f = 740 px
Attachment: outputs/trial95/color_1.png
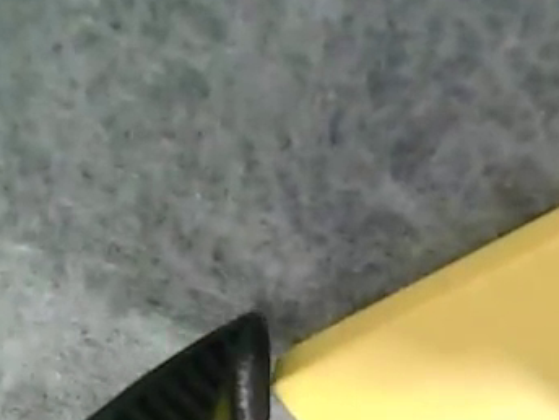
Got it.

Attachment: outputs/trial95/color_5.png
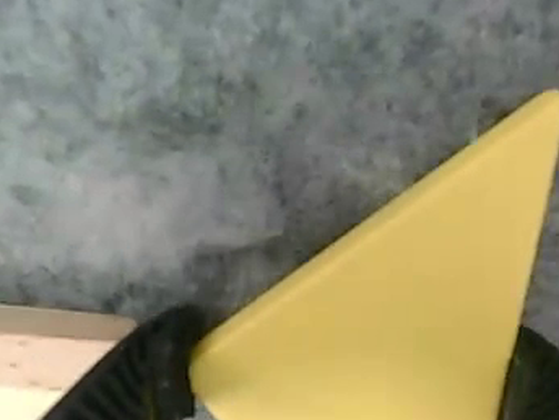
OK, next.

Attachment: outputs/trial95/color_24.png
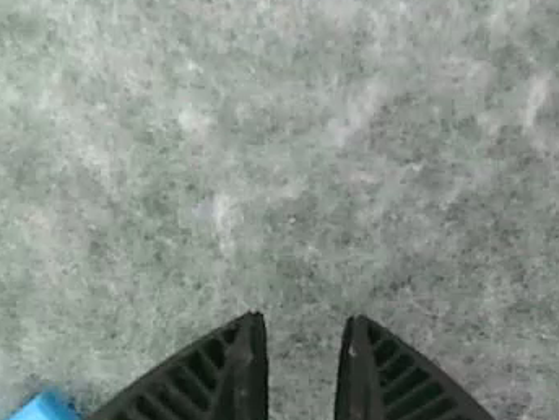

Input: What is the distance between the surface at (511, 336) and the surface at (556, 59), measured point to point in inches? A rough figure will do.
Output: 2 inches
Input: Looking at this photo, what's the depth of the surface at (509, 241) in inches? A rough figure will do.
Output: 5 inches
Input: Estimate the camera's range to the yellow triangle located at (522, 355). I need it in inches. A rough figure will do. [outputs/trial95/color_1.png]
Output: 4 inches
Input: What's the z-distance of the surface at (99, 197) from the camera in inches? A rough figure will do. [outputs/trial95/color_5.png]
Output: 4 inches
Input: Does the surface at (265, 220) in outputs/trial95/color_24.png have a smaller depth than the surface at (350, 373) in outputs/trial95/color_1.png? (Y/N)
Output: N
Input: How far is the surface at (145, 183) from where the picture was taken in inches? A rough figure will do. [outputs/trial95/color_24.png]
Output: 5 inches
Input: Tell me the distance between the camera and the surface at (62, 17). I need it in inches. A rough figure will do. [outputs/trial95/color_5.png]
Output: 4 inches
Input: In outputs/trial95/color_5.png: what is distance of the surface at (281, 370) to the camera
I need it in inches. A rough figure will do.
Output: 4 inches
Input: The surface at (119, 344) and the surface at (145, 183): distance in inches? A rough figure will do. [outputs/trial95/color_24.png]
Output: 1 inch
